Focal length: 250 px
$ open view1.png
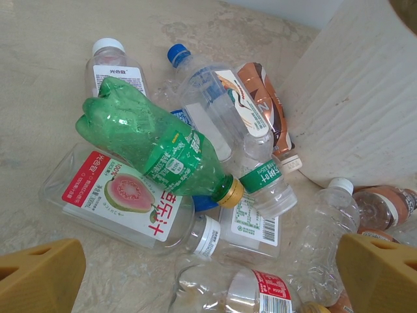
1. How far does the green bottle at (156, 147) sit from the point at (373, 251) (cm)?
16 cm
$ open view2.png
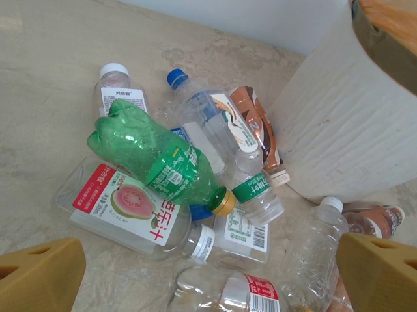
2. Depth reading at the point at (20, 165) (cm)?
27 cm
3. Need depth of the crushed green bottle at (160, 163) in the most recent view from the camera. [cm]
23 cm
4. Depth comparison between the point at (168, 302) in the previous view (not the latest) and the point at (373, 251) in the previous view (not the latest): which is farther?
the point at (168, 302) in the previous view (not the latest)
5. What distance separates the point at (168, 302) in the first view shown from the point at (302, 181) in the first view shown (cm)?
24 cm
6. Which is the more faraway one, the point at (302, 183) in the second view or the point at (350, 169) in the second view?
the point at (302, 183) in the second view
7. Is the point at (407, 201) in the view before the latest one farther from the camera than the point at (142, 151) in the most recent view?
yes
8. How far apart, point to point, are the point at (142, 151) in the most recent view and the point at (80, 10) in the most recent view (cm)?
37 cm
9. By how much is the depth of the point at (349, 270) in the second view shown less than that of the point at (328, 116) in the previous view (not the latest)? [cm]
22 cm
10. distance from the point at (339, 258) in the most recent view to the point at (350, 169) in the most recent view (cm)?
28 cm
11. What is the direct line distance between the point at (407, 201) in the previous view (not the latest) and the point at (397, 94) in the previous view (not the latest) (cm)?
18 cm
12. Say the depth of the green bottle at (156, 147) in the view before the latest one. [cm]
20 cm
